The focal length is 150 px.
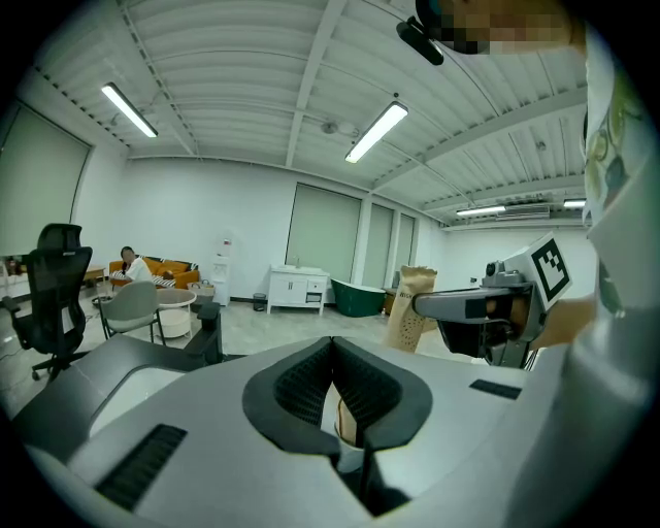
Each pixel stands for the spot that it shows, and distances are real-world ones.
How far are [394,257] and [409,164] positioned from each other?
8.343 feet

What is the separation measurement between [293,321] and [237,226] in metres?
2.159

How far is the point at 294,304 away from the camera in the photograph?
283.1 cm

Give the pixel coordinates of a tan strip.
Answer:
(344, 421)

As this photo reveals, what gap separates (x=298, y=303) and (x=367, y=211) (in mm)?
2819

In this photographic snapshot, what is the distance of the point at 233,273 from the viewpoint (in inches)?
113.04

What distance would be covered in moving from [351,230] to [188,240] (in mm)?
3669

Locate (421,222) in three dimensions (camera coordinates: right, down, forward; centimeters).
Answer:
(292.4, -135.6, 463.6)

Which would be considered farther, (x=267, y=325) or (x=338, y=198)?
(x=338, y=198)

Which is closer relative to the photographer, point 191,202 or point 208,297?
point 208,297

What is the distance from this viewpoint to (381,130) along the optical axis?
1534mm

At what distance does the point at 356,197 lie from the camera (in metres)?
3.808

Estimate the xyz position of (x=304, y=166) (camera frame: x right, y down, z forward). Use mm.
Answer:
(-572, -2058, 2983)

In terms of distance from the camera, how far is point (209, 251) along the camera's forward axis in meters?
2.679

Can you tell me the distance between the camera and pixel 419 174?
2831mm

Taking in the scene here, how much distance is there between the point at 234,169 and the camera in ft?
8.895

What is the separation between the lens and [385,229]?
4303 millimetres

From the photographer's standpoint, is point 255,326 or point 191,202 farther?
point 191,202
